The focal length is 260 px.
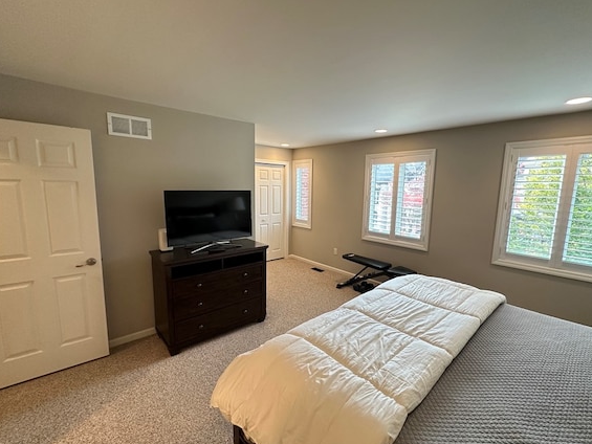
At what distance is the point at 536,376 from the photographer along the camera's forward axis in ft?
3.94

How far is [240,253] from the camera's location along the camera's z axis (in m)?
2.73

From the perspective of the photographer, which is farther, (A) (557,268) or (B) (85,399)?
(A) (557,268)

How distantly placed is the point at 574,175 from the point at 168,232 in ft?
13.3

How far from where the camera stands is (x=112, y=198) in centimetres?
247

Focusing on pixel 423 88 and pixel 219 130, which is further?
pixel 219 130

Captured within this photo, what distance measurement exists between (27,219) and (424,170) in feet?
13.9

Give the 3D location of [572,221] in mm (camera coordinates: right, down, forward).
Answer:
(2820, -4, 2525)

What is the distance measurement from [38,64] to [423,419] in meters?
2.98

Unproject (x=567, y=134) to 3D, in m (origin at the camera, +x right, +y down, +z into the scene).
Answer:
(2.75, -0.88, 2.52)

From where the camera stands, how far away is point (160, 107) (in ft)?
8.74

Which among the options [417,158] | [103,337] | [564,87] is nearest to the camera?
[564,87]

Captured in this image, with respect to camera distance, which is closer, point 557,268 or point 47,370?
point 47,370

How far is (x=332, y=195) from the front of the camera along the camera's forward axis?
4.80 meters

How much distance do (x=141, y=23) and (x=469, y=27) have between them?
1.63m

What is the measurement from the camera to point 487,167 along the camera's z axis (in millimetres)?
3023

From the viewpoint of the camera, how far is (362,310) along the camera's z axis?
1.79 m

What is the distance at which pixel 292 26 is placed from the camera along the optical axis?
4.26 feet

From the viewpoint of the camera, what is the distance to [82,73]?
193 cm

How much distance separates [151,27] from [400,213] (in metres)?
3.58

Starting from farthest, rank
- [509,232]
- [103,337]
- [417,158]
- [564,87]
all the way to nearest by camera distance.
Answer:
[417,158]
[509,232]
[103,337]
[564,87]

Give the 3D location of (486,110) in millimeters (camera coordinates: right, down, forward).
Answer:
(1917, -1115, 2525)

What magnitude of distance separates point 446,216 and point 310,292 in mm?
2195
